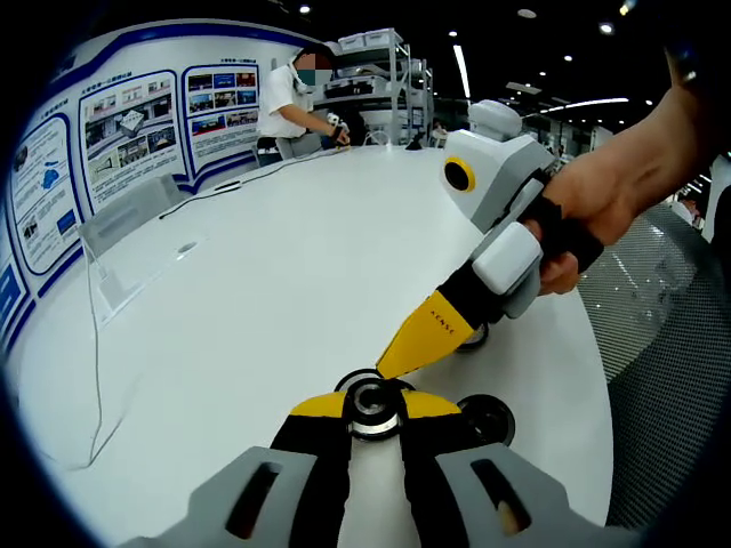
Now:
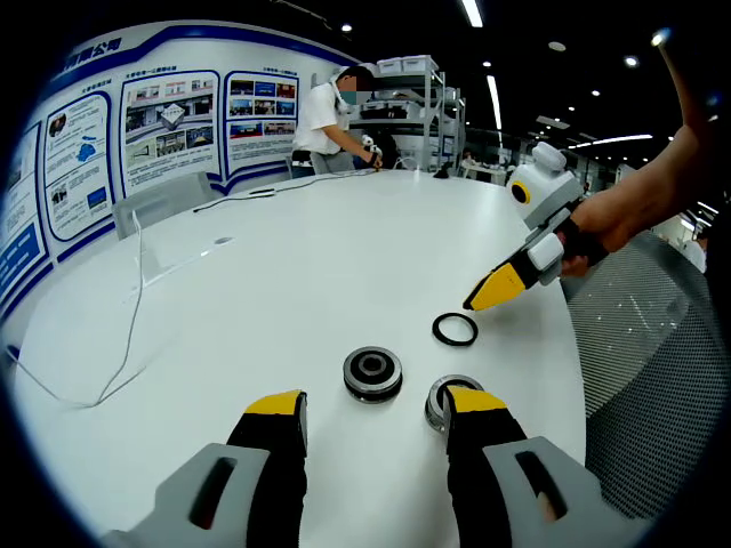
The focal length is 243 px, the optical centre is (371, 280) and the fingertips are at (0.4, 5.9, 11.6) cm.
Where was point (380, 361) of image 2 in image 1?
[380, 394]
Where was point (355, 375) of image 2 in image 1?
[353, 414]
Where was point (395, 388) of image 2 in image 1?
[400, 423]
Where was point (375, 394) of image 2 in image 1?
[379, 436]
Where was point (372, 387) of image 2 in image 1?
[375, 429]
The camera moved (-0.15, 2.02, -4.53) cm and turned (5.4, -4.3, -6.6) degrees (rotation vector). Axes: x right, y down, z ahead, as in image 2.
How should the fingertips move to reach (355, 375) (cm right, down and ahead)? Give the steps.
Same point in image 1: (353, 414)
Lens distortion: too large to triangulate
Depth ~ 15.9 cm
Right of the camera ~ -1.1 cm
Down from the camera ~ 6.5 cm
Offset = (right, down, depth) - fingertips = (-1.1, 6.5, 15.9) - (0.4, 5.9, 11.6) = (-1.5, 0.6, 4.3) cm
Between the fingers? no
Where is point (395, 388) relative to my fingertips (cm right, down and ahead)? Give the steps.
Same point in image 1: (400, 423)
Lens distortion: too large to triangulate
Depth ~ 16.0 cm
Right of the camera ~ 1.7 cm
Down from the camera ~ 7.7 cm
Offset = (right, down, depth) - fingertips = (1.7, 7.7, 16.0) - (0.4, 5.9, 11.6) = (1.3, 1.8, 4.4) cm
Between the fingers? no
